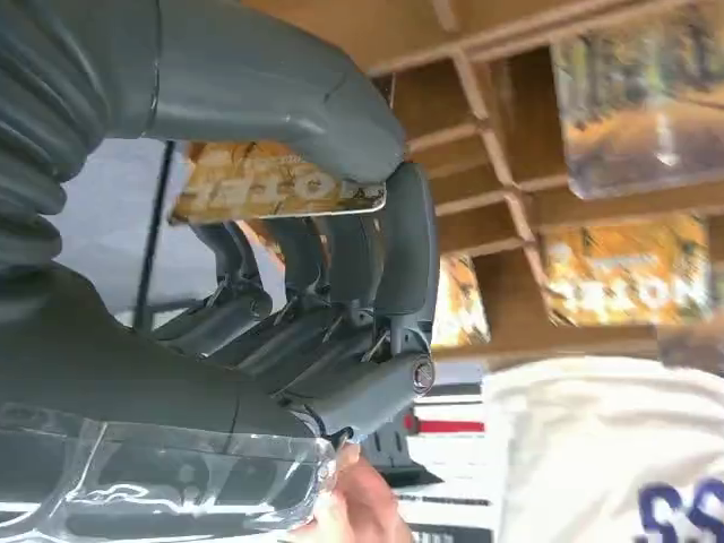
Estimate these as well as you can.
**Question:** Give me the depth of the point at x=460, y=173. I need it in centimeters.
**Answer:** Maybe 16.9 centimeters.

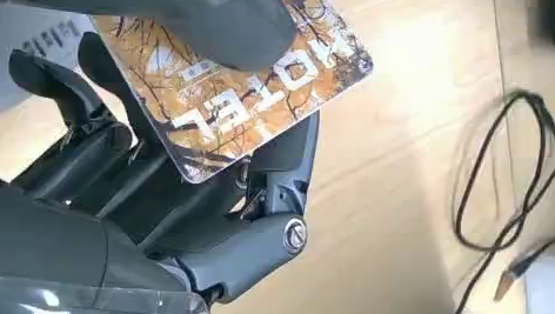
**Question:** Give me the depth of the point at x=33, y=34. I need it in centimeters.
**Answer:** Maybe 20.2 centimeters.

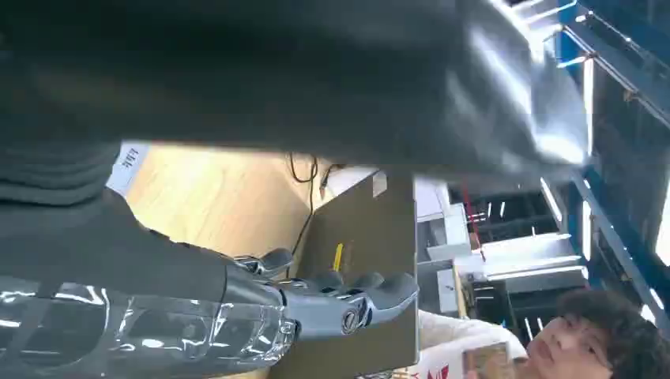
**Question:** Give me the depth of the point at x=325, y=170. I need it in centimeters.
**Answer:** Maybe 82.9 centimeters.

